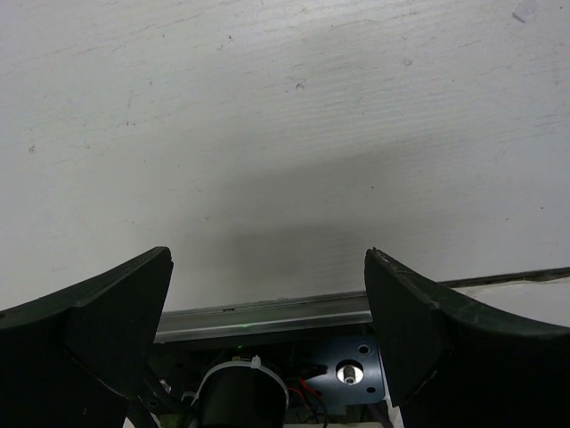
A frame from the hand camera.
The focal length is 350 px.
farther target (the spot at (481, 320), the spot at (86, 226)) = The spot at (86, 226).
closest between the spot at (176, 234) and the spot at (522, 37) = The spot at (522, 37).
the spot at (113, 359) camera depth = 9.6 cm.
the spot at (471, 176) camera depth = 18.8 cm.
